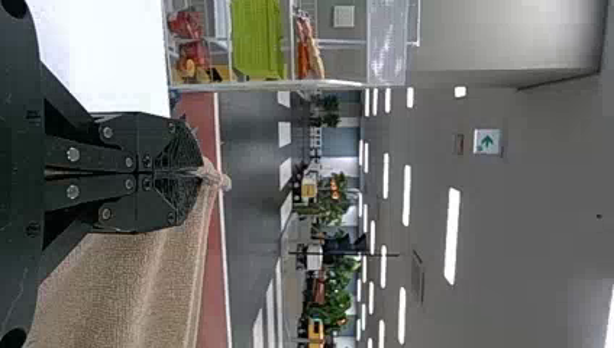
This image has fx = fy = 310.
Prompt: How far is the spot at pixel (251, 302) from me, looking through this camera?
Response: 4.261 meters

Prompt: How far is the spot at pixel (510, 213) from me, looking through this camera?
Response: 2.831 meters

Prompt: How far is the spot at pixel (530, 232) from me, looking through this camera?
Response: 2.543 meters

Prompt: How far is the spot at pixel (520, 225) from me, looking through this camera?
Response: 2.672 meters

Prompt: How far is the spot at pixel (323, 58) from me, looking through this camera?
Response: 2.008 meters

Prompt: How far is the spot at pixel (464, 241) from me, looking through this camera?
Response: 3.818 meters

